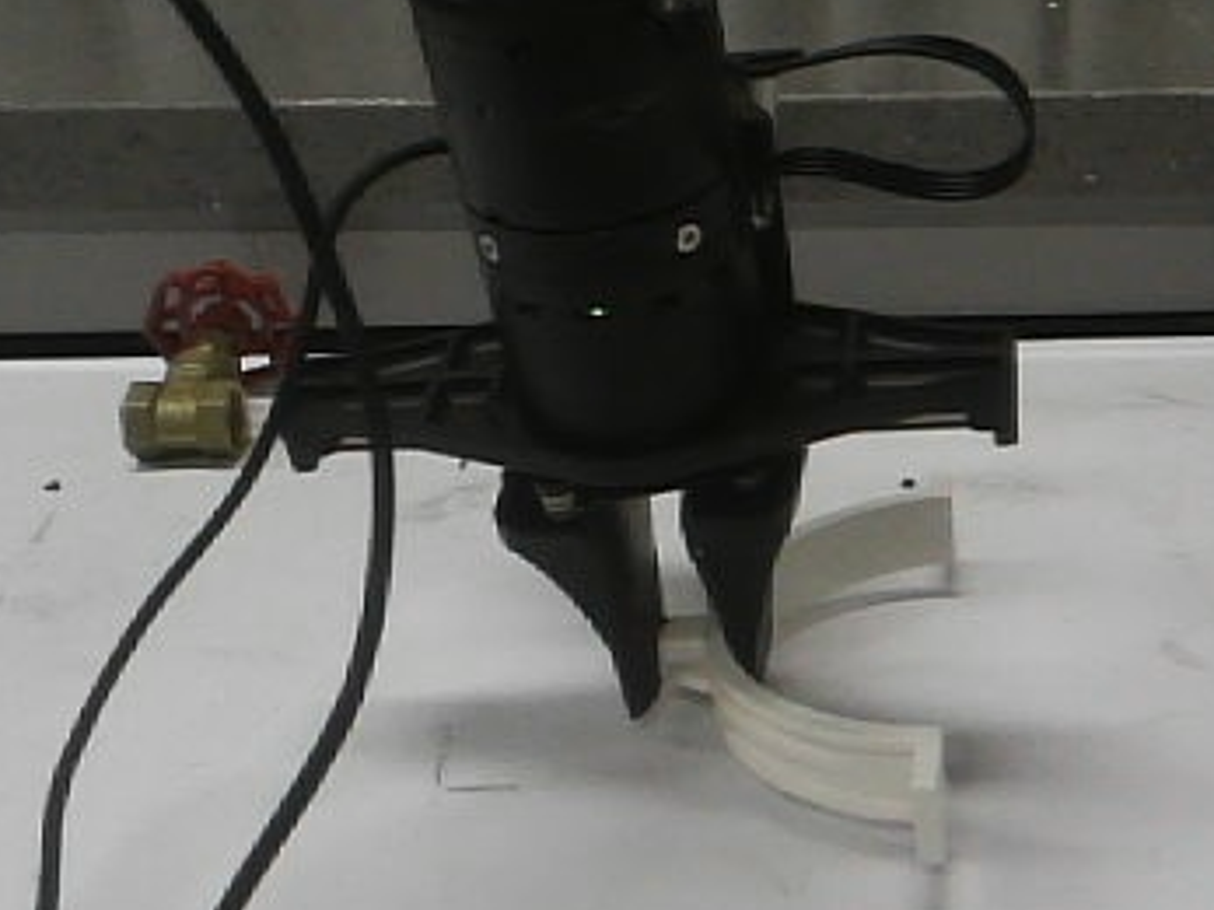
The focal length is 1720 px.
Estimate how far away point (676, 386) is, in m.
0.35
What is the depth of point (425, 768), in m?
0.41
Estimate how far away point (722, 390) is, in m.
0.35
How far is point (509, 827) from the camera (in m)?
0.39
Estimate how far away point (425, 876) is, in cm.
37.3
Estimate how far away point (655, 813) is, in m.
0.39
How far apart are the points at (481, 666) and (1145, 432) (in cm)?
24.8
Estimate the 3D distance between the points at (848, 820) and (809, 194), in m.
0.30
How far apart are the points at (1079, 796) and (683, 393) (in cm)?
13.5
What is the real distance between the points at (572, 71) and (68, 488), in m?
0.33
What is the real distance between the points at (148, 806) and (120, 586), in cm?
11.8
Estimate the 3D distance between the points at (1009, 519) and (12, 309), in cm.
40.0
